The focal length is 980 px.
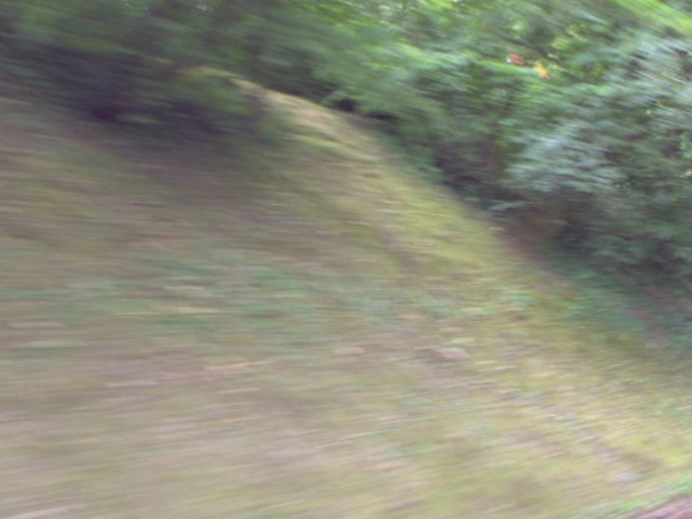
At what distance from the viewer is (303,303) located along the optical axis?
7.59 metres

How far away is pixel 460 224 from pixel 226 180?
3985 mm

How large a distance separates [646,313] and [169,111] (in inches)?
260

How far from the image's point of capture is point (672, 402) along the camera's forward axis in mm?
10650

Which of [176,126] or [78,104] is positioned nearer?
[78,104]

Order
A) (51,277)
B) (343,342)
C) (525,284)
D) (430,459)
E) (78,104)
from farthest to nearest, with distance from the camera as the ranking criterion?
(525,284)
(78,104)
(343,342)
(430,459)
(51,277)

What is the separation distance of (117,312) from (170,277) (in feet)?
2.83

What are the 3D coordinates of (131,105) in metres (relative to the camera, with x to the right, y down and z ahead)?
(-1.91, -1.35, 8.77)

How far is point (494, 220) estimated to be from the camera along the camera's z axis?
13.8 m

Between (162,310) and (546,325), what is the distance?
5.38 meters

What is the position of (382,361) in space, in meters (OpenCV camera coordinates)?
(0.25, 0.73, 7.63)

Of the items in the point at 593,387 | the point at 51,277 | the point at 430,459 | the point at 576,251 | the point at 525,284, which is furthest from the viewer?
the point at 576,251

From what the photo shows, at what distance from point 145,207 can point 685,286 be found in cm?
1001

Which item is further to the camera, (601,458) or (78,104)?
(78,104)

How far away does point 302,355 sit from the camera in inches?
273

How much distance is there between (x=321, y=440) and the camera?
5935 millimetres

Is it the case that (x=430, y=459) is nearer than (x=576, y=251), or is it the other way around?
(x=430, y=459)

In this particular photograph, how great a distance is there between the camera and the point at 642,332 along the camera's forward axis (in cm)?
1247

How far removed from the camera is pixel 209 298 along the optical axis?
22.4 feet

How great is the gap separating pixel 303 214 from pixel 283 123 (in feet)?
8.04

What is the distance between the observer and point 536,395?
28.4 feet

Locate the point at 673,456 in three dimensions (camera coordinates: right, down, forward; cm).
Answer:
(254, 154, 876)

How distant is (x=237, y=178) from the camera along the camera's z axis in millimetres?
9491
